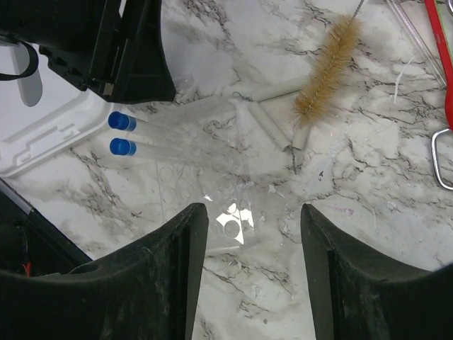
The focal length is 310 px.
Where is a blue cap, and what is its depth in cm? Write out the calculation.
Pixel: (123, 146)
Edge pixels: (110, 146), (136, 146)
Size in pixels = 136 - 110 = 26 px
Physical size ≈ 1.8 cm
Depth = focal length × physical size / size in pixels = 310 × 1.8 / 26 = 21.5 cm
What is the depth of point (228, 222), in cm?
29.0
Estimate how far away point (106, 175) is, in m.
0.341
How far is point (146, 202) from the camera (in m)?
0.322
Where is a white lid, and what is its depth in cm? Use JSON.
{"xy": [25, 131], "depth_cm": 36.6}
